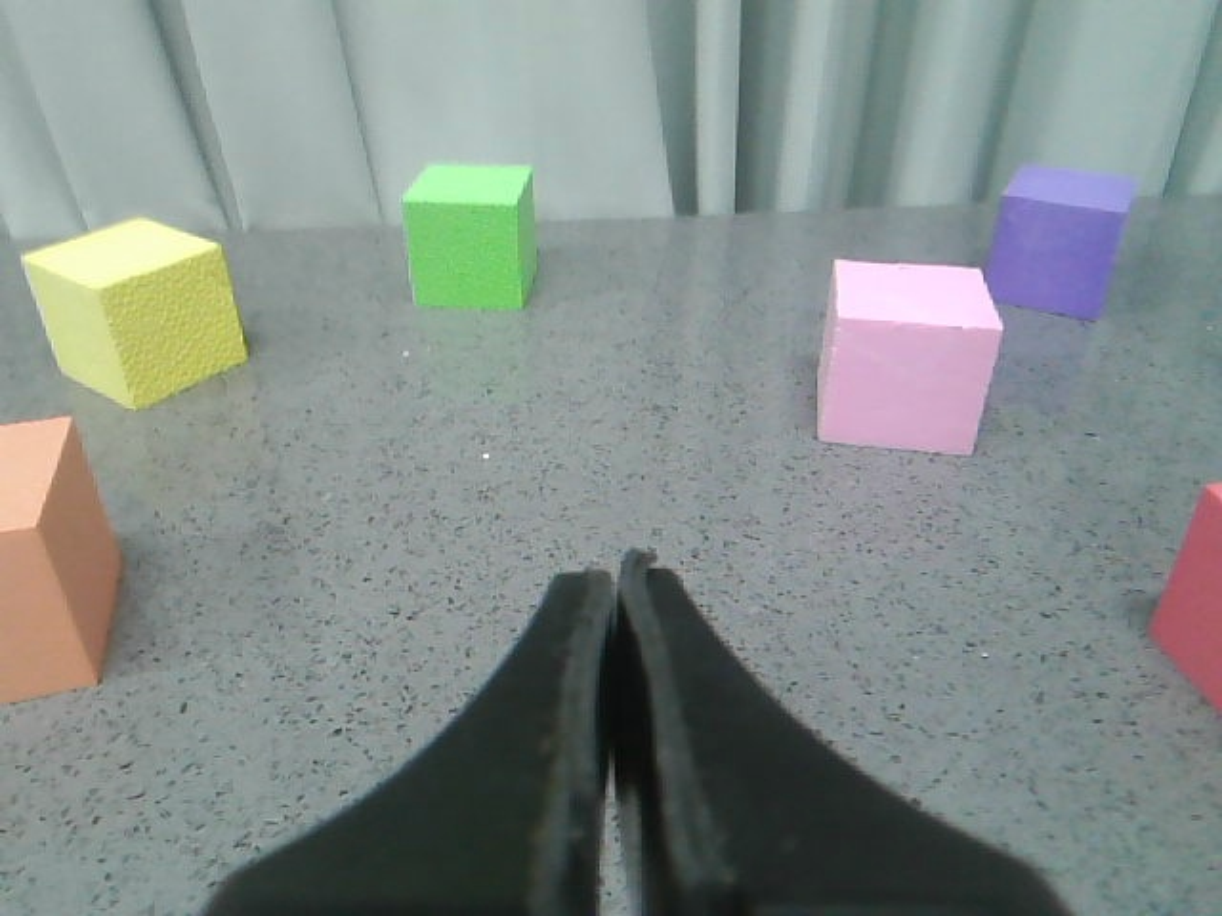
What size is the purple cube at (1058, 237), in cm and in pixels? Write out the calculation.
True size ≈ 7.8 cm
Opposite edges: (1042, 310), (1073, 170)
Size in the image = √((1073 − 1042)² + (310 − 170)²) = 143 px
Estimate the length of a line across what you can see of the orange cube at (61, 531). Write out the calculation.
True size ≈ 8.2 cm
Opposite edges: (61, 418), (61, 689)
Size in the image = 689 − 418 = 271 px
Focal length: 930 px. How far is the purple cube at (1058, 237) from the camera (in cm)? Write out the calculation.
Distance from the camera = focal length × true size ÷ size in the image = 930 × 7.8 ÷ 143 = 50.7 cm
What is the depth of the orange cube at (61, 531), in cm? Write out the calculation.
Distance from the camera = focal length × true size ÷ size in the image = 930 × 8.2 ÷ 271 = 28.1 cm
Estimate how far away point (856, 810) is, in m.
0.066
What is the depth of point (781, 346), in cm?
47.3
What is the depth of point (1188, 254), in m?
0.575
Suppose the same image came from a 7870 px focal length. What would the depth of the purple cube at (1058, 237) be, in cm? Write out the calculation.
Distance from the camera = focal length × true size ÷ size in the image = 7870 × 7.8 ÷ 143 = 429.3 cm
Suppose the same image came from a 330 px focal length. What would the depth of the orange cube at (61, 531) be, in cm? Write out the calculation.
Distance from the camera = focal length × true size ÷ size in the image = 330 × 8.2 ÷ 271 = 10.0 cm
